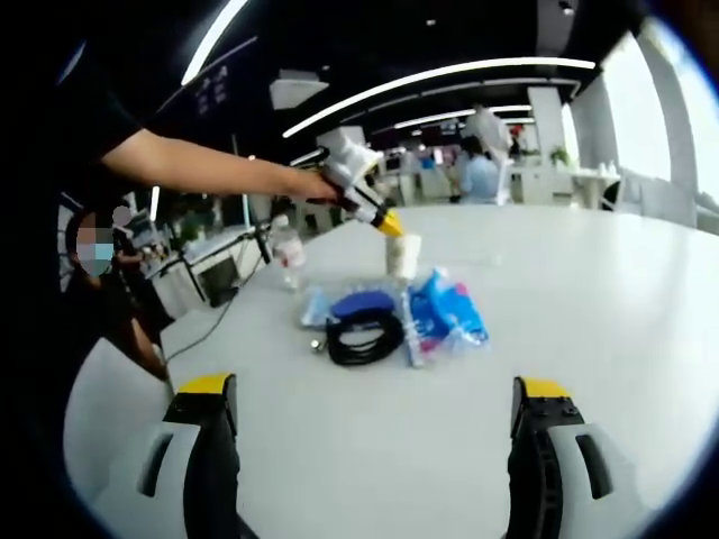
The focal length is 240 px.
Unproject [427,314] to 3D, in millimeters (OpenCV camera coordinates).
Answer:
(77, 56, 311)

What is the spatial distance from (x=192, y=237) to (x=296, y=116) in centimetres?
355.5

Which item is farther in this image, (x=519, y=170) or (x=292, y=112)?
(x=292, y=112)

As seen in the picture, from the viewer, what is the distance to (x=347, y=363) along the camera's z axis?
0.291 meters

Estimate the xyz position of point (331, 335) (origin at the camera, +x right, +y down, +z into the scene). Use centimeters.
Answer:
(-5.7, 9.1, 33.7)

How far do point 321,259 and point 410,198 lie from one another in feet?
12.154

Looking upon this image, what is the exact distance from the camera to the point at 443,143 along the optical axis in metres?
2.980

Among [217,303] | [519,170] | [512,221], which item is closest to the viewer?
[217,303]

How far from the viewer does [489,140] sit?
6.590ft

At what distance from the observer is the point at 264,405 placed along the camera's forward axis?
248mm

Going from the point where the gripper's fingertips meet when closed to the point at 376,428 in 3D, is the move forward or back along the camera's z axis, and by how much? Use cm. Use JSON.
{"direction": "forward", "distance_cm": 7.5}

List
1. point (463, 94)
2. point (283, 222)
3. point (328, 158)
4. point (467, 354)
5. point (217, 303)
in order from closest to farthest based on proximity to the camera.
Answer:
point (467, 354) < point (328, 158) < point (283, 222) < point (217, 303) < point (463, 94)

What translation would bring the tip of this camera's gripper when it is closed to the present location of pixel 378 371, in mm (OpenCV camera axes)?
(-2, 66, 149)

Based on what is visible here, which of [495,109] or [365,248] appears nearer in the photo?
[365,248]

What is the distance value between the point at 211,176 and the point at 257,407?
1.095ft

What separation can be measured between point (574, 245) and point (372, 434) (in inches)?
23.68

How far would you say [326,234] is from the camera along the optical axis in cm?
103.3

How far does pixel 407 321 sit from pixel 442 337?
6.7 centimetres

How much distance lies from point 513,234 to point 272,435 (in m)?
0.688

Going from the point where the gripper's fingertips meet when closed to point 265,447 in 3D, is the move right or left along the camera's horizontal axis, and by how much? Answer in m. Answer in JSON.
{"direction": "left", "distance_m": 0.126}

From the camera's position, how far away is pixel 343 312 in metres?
0.396

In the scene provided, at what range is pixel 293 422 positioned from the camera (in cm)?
22.1

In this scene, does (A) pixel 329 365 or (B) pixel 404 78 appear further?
(B) pixel 404 78

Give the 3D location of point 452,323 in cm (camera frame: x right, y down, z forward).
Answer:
(9.2, 5.7, 25.5)

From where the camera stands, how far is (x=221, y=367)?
1.075 ft

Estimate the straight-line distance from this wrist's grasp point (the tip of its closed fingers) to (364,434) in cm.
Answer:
12.7

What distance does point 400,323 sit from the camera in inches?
12.94
